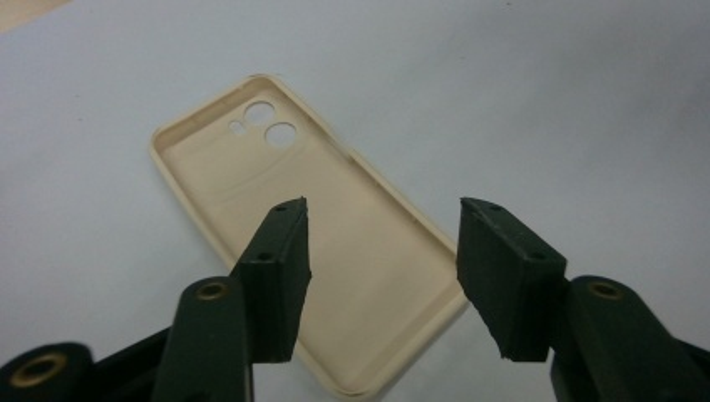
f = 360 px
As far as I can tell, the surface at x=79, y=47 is 243 mm from the camera.
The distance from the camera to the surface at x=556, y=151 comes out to 203 mm.
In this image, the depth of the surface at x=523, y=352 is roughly 73 mm.
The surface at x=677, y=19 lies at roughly 255 mm from the camera.
